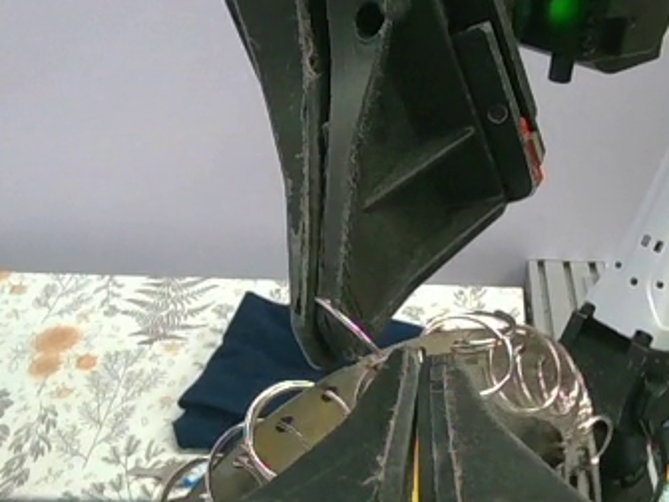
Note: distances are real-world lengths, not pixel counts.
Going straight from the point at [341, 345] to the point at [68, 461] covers 57.5 centimetres.
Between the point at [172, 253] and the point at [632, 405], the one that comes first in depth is the point at [632, 405].
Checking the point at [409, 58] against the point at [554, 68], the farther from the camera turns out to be the point at [554, 68].
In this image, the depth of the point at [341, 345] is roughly 16.7 centimetres.
